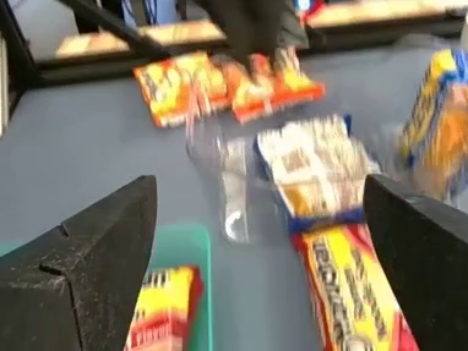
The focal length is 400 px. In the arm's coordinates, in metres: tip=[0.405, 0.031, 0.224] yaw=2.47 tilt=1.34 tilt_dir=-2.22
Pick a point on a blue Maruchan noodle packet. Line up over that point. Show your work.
Blue Maruchan noodle packet: at (460, 129)
Spot straight below the gripper: below the picture
Error right in the picture ≈ 0.155 m
Error up in the picture ≈ 0.178 m
Picture right, in the arm's axes = (cos(yaw), sin(yaw)) = (cos(2.47), sin(2.47)) = (-0.783, 0.622)
Picture up, in the arm's axes = (-sin(yaw), cos(yaw)) = (-0.622, -0.783)
Move = error right · picture right + error up · picture up = 0.155 · (-0.783, 0.622) + 0.178 · (-0.622, -0.783) = (-0.232, -0.043) m
New position = tip + move = (0.405, 0.031) + (-0.232, -0.043) = (0.173, -0.012) m
Distance to move = √((-0.232)² + (-0.043)²) = 0.236 m
Lined up before moving (within 0.02 m)? 0.236 ≥ 0.02, so no
